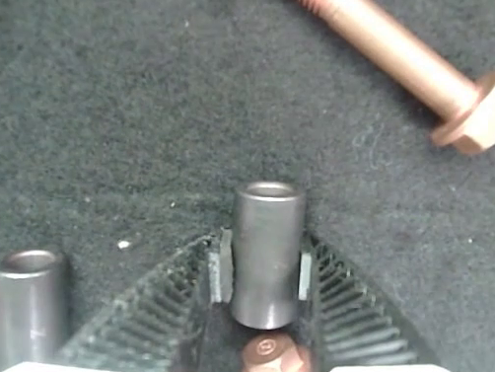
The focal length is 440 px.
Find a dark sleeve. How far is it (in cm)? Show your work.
Pixel: (268, 256)
Endpoints: (270, 330), (273, 182)
Size in pixels = √((273 − 270)² + (330 − 182)²) = 148 px
Actual size ≈ 3.7 cm
Depth = focal length × actual size ÷ size in pixels = 440 × 3.7 ÷ 148 = 11.0 cm
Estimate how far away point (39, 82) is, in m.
0.113
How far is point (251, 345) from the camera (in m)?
0.119
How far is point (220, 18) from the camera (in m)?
0.107
